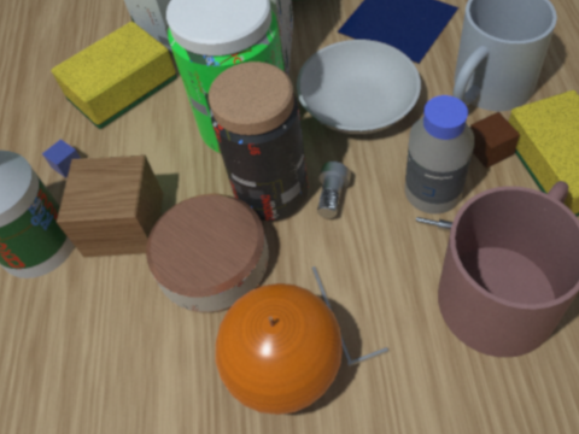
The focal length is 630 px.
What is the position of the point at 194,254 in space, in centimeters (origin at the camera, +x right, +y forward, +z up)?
(-6.6, 46.1, -2.6)

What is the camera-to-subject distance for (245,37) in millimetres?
438

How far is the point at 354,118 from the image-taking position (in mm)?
554

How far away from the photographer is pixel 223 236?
0.467m

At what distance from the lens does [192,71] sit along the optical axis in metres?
0.464

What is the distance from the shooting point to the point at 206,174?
54.2 cm

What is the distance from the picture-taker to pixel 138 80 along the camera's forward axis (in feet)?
1.870

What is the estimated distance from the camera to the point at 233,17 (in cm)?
44.5

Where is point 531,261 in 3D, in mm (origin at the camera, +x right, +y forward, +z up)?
(182, 465, -34)

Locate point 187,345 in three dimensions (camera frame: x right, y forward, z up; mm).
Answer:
(-71, 464, -90)

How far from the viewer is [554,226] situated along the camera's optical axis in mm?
415

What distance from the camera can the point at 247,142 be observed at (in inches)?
16.58

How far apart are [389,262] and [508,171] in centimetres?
13.3
